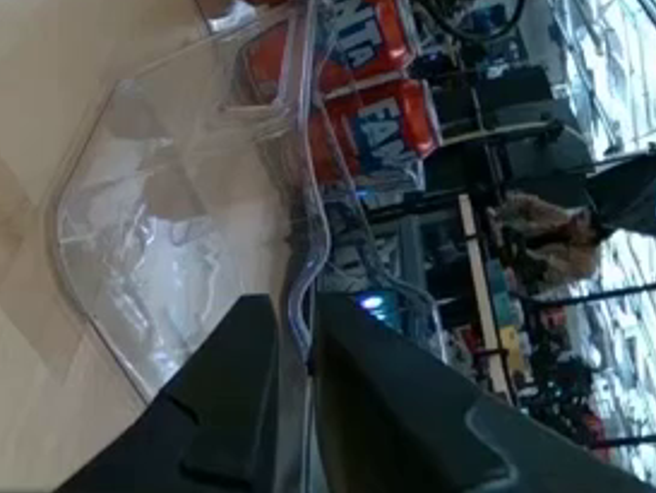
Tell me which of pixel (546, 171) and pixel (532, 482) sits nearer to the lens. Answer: Pixel (532, 482).
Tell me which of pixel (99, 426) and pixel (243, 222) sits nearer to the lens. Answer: Pixel (99, 426).
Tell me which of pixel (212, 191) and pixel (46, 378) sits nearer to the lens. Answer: Pixel (46, 378).
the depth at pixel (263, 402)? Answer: ~2.9 inches.
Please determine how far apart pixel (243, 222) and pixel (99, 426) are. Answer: ~9.7 inches.
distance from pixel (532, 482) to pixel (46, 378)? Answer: ~9.1 inches.
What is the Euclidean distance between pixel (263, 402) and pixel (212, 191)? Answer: ~16.1 inches.
